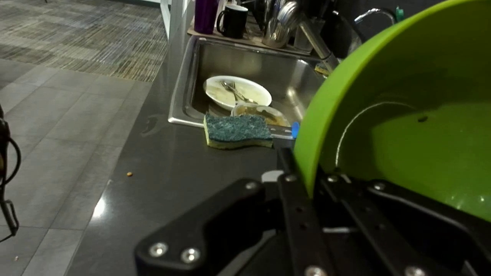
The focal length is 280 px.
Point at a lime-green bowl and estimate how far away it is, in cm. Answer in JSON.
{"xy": [396, 125], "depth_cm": 20.7}
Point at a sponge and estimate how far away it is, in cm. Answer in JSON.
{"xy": [238, 131], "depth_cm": 45.6}
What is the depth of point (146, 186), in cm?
34.5
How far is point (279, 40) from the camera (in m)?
1.021
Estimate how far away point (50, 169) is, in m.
1.417
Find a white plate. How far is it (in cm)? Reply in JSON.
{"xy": [253, 91], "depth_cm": 91.6}
